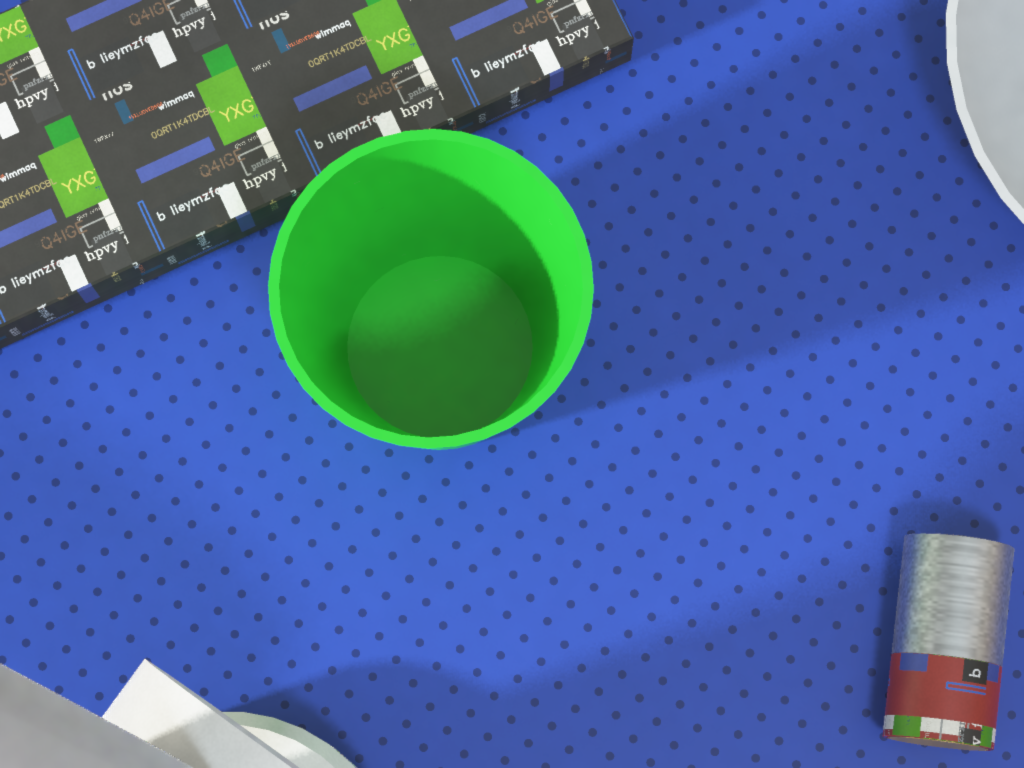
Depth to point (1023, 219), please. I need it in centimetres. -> Roughly 87.0 cm
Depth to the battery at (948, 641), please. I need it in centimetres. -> Roughly 86.7 cm
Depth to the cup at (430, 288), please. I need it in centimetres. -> Roughly 91.4 cm
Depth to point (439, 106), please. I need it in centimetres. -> Roughly 90.0 cm
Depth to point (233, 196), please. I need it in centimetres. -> Roughly 89.6 cm
